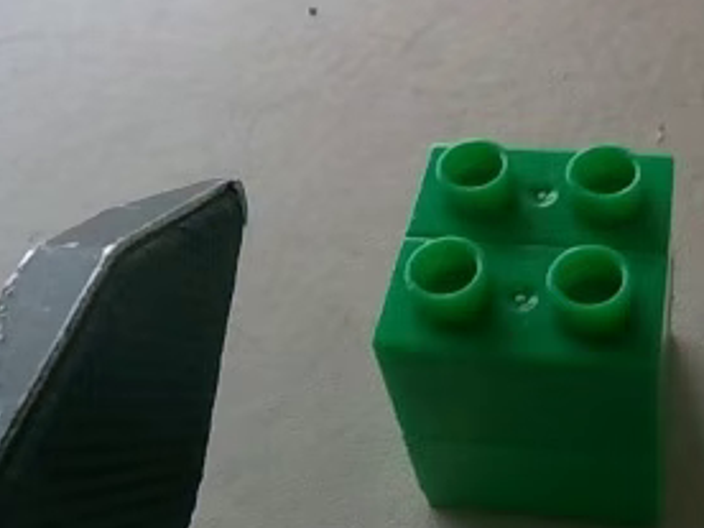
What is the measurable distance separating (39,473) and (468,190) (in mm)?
62

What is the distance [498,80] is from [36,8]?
115 millimetres

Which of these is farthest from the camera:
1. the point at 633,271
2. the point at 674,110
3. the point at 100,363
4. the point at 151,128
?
the point at 151,128

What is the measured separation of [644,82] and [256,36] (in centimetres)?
8.3

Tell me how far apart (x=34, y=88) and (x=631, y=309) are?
15.4cm

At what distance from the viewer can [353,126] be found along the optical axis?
0.621 feet

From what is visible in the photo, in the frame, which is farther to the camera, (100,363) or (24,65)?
(24,65)

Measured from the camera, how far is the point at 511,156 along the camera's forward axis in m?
0.123

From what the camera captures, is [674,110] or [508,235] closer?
[508,235]

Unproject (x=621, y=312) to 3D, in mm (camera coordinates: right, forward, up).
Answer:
(28, 102, -5)

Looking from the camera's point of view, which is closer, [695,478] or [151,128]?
[695,478]

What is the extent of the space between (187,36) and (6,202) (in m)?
0.052

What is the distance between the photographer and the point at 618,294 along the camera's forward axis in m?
0.101

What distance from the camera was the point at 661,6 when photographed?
19.3 centimetres

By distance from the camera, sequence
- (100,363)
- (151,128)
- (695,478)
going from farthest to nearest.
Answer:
1. (151,128)
2. (695,478)
3. (100,363)

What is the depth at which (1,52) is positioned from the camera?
0.231 meters

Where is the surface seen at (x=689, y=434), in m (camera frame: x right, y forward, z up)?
(0.045, 0.133, -0.023)

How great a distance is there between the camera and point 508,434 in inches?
4.61

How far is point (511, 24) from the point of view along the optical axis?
20.0 cm

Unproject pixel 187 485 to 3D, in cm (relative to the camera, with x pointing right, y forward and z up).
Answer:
(-1.3, 8.8, -1.8)

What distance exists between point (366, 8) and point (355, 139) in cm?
4.1

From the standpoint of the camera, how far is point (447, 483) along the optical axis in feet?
0.427

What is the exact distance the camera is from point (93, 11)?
23.4 centimetres
